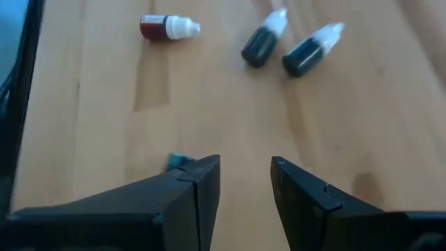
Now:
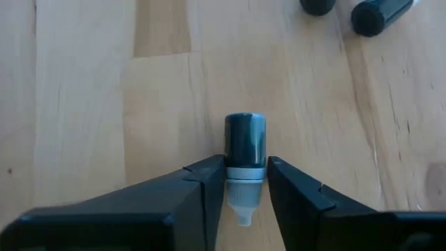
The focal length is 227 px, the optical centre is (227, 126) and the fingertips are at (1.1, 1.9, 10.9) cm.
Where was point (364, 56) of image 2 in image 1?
[297, 92]
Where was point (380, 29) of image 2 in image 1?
[300, 73]
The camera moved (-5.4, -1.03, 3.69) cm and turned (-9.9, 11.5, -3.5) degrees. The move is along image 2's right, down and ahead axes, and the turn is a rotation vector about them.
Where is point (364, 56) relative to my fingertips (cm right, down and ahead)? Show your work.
Match in image 1: (297, 92)
Lens distortion: small
Corrected for the turn = (297, 92) rotated by (9.9, -11.5, 3.5) degrees = (254, 56)
Parallax in x = 254 - 364 = -110 px
Pixels from centre = 254 - 227 = 27 px
Depth = (focal length * move right - pixels from centre * move ahead) / parallax = (227 * (-5.4) - 27 * 3.69) / (-110) = (-1225.8 - 99.63) / (-110) = -1325.43 / (-110) = 12.0 cm
Right of the camera = (x - centre x) * depth / focal length = (364 - 227) * 12.0 / 227 = 7.2 cm
Down from the camera = (y - centre y) * depth / focal length = (56 - 126) * 12.0 / 227 = -3.7 cm
From the fingertips = (right, down, depth) - fingertips = (7.2, -3.7, 12.0) - (1.1, 1.9, 10.9) = (6.1, -5.6, 1.1) cm
Between the fingers? no
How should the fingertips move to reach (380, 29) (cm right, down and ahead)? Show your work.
Match in image 1: (300, 73)
Lens distortion: small
Corrected for the turn = (300, 73) rotated by (9.9, -11.5, 3.5) degrees = (259, 36)
Parallax in x = 259 - 380 = -121 px
Pixels from centre = 259 - 227 = 32 px
Depth = (focal length * move right - pixels from centre * move ahead) / parallax = (227 * (-5.4) - 32 * 3.69) / (-121) = (-1225.8 - 118.08) / (-121) = -1343.88 / (-121) = 11.1 cm
Right of the camera = (x - centre x) * depth / focal length = (380 - 227) * 11.1 / 227 = 7.5 cm
Down from the camera = (y - centre y) * depth / focal length = (29 - 126) * 11.1 / 227 = -4.7 cm
From the fingertips = (right, down, depth) - fingertips = (7.5, -4.7, 11.1) - (1.1, 1.9, 10.9) = (6.4, -6.6, 0.2) cm
Between the fingers? no
